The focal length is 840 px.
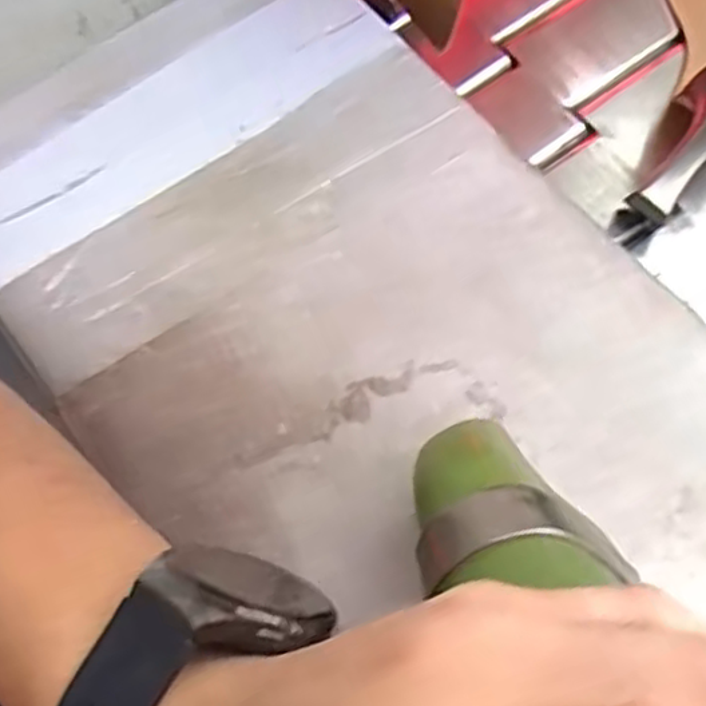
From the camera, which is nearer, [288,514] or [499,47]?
[288,514]

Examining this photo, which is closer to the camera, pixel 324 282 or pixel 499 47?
pixel 324 282

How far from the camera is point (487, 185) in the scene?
1.329 ft

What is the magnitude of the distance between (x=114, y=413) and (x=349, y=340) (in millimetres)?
107

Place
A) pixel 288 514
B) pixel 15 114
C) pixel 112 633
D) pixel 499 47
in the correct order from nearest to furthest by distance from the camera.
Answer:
pixel 112 633 < pixel 288 514 < pixel 15 114 < pixel 499 47

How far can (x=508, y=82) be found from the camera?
1.636 feet

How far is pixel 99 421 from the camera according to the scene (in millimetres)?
356

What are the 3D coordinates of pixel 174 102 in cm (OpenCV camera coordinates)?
(-9.0, -12.4, 42.4)

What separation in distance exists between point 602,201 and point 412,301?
0.487 ft

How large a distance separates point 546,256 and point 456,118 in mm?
85

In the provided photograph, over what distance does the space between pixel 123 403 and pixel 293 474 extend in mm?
80

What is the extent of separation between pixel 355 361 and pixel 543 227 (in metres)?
0.11

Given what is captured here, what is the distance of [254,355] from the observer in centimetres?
36.9

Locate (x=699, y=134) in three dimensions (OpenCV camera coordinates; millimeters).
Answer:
(174, -109, 433)

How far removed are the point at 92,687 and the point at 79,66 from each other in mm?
339

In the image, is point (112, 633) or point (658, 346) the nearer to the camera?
point (112, 633)

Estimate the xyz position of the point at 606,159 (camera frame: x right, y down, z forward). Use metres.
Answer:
(0.138, -0.105, 0.468)

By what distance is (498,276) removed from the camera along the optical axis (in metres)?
0.38

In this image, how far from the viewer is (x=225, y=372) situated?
366 mm

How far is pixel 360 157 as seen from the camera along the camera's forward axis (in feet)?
1.35

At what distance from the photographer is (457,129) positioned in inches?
16.46

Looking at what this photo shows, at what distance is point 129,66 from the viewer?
0.43m

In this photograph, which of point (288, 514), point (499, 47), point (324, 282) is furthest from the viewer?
point (499, 47)
